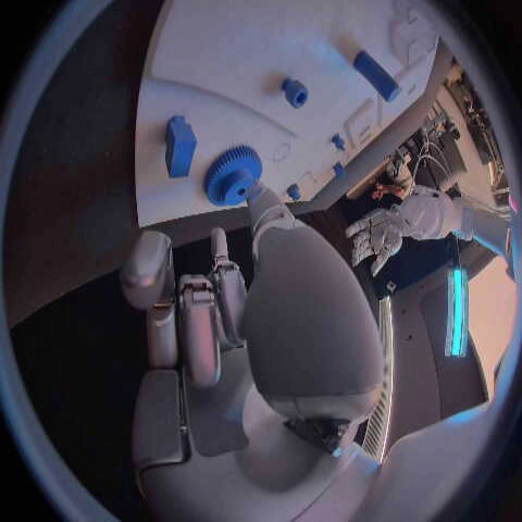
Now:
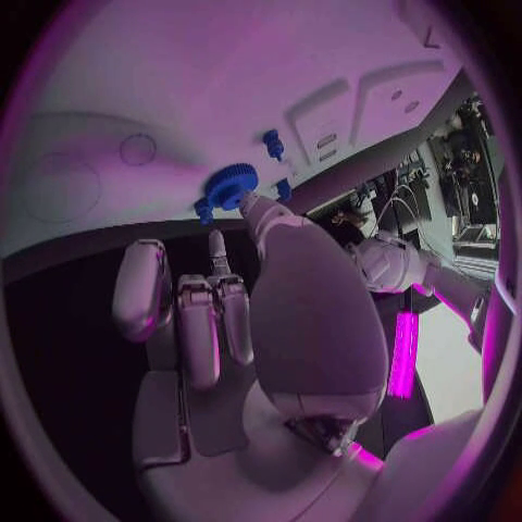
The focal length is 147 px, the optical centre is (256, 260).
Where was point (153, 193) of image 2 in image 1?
[272, 179]
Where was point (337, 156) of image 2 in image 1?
[371, 136]
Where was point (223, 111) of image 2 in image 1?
[320, 129]
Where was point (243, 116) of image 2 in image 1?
[326, 130]
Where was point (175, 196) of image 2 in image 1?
[281, 182]
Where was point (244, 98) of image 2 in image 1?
[329, 122]
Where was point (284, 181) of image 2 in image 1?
[338, 163]
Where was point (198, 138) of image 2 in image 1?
[306, 144]
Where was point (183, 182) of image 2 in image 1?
[289, 171]
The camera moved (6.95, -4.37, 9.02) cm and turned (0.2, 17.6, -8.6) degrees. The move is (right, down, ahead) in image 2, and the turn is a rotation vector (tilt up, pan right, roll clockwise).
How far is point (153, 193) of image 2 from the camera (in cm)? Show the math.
Same point in image 1: (272, 179)
Lens distortion: too large to triangulate
Estimated depth ≈ 11.0 cm
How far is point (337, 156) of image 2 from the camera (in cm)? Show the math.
Same point in image 1: (371, 136)
Lens distortion: too large to triangulate
Estimated depth ≈ 18.6 cm
